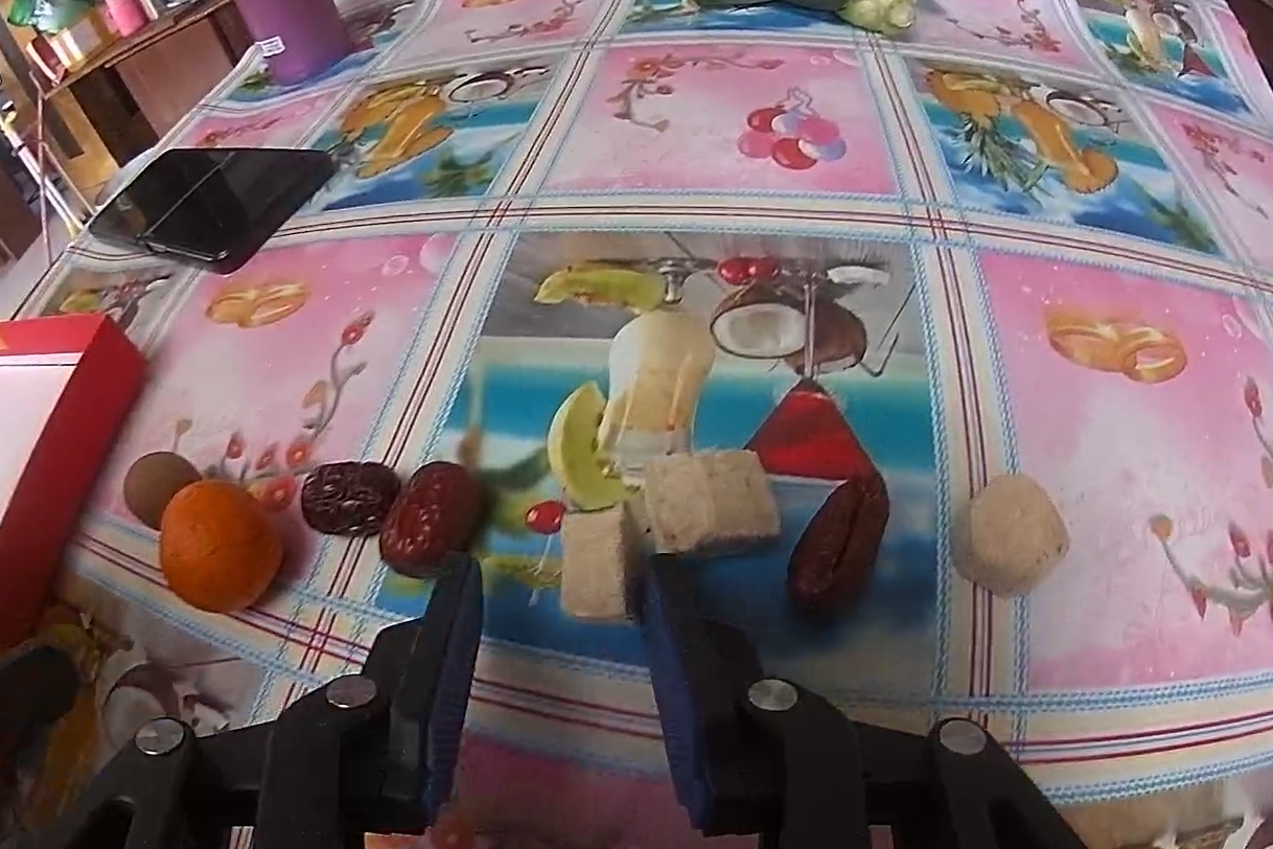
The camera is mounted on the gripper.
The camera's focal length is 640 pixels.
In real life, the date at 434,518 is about 2.7 cm long.
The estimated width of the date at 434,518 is 1.8 cm.
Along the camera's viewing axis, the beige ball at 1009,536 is 9.9 cm out.
